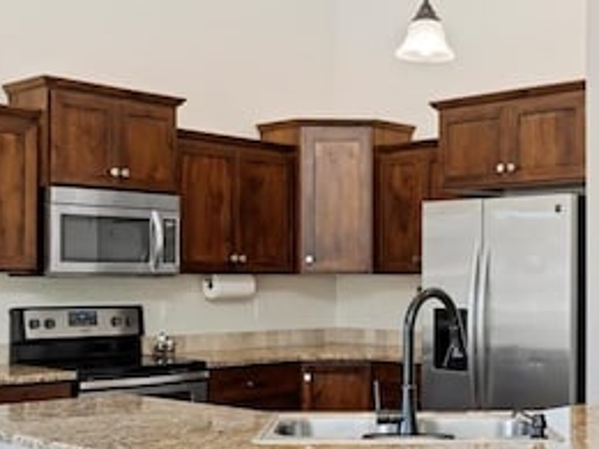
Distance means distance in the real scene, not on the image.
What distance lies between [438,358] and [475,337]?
1.05 ft

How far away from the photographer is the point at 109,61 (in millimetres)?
5963

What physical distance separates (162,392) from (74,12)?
2110 mm

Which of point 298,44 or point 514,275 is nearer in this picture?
point 514,275

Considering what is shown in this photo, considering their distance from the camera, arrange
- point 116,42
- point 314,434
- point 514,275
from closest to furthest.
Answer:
point 314,434 < point 514,275 < point 116,42

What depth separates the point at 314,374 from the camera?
601cm

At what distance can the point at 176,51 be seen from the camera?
247 inches

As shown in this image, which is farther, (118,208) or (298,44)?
(298,44)

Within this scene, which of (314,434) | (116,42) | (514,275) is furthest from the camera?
(116,42)

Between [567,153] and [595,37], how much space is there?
59 cm

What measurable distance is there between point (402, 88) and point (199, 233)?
1623 mm

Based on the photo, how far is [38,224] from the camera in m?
5.23

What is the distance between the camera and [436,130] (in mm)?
6315

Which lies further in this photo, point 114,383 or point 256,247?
point 256,247

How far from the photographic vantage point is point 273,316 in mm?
6617

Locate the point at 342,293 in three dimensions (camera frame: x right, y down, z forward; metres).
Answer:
(0.28, 0.46, 6.91)

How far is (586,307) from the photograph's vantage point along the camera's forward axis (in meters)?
4.71

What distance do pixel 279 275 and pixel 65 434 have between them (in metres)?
3.86

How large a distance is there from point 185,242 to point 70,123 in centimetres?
95

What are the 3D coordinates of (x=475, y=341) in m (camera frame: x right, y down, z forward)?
(0.86, 0.57, 5.01)

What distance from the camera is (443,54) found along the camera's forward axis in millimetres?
2996

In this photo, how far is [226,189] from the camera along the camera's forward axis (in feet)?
19.8

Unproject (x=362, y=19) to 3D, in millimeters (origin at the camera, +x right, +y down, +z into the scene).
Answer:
(416, -1310, 6830)
